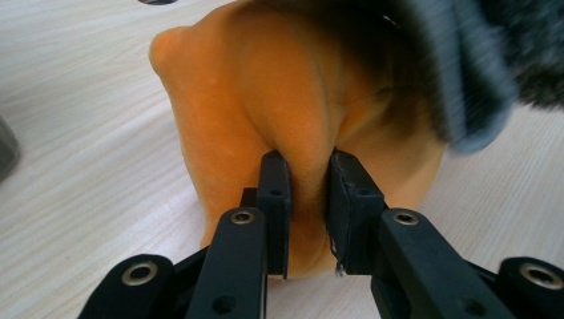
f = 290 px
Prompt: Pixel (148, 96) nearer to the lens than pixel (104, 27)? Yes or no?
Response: yes

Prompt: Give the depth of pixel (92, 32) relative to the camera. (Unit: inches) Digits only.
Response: 10.3

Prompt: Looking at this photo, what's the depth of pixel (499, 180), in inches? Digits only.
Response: 8.0

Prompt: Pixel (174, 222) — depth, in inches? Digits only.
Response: 6.4

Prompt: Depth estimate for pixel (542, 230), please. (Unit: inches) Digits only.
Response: 7.2

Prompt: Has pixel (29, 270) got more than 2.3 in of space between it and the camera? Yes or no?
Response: yes

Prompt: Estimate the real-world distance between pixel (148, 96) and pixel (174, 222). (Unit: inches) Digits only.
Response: 4.3

